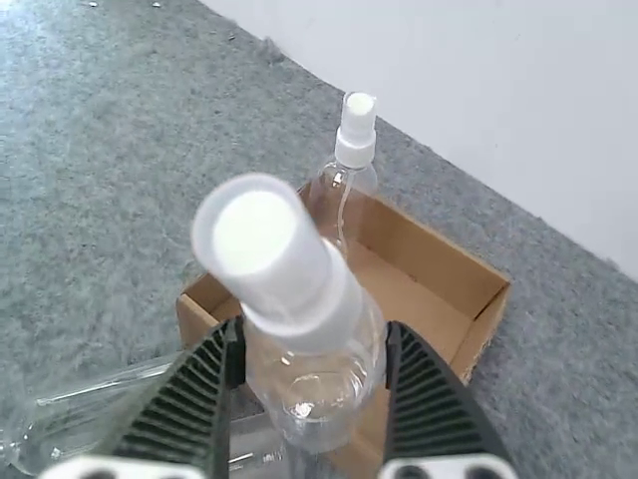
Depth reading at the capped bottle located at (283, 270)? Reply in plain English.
The depth is 0.068 meters.
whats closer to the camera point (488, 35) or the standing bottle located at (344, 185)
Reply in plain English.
The standing bottle located at (344, 185) is closer.
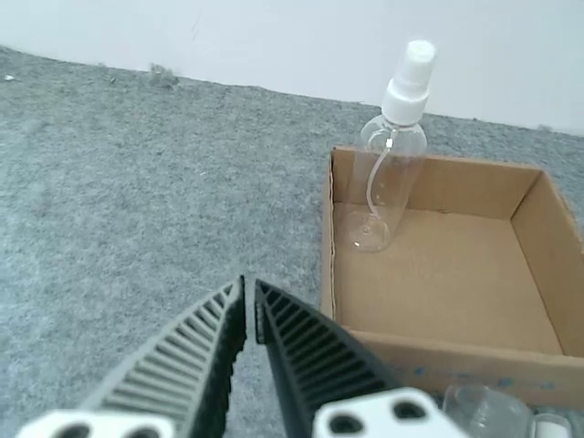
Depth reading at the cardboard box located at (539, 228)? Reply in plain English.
The depth is 0.300 meters.
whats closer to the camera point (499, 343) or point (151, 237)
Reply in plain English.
Point (499, 343) is closer.
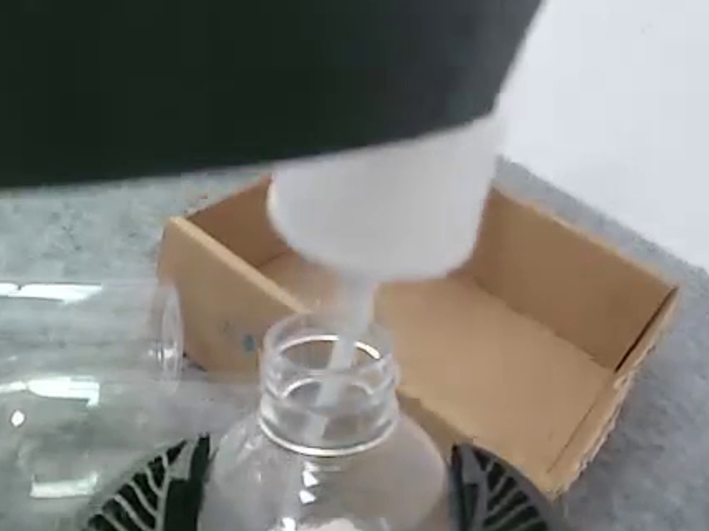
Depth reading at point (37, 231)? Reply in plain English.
The depth is 0.320 meters.
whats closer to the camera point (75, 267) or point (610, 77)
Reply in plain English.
Point (75, 267) is closer.
